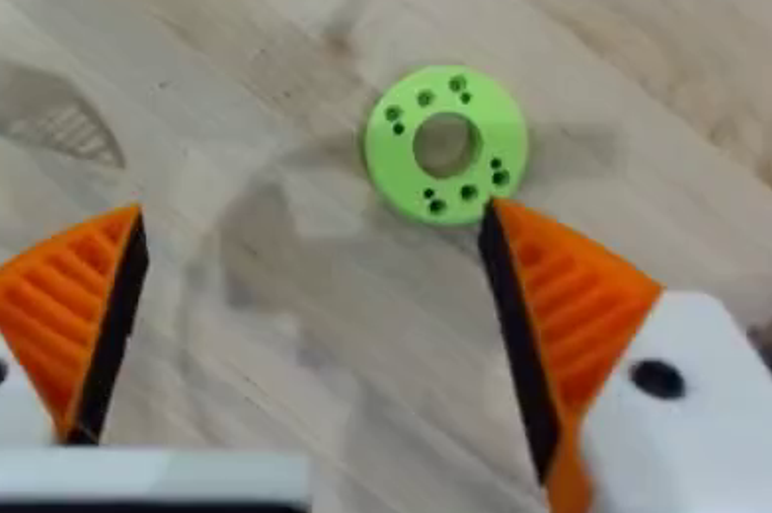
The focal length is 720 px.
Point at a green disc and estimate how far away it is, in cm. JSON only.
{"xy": [445, 143], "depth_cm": 41.6}
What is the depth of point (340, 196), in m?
0.423
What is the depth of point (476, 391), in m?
0.426
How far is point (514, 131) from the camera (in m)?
0.397
